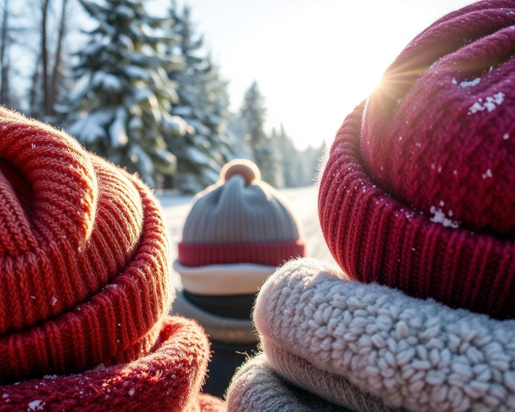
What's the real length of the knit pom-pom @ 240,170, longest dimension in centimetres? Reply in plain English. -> The length of the knit pom-pom @ 240,170 is about 7.3 cm.
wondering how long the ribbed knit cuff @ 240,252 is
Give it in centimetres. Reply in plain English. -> Along its longest axis, the ribbed knit cuff @ 240,252 measures 21.2 cm.
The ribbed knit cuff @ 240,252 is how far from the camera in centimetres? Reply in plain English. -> The camera is separated from the ribbed knit cuff @ 240,252 by 97.8 cm.
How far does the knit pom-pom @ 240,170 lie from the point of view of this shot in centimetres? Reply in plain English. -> The photo places the knit pom-pom @ 240,170 at a depth of 108.6 cm.
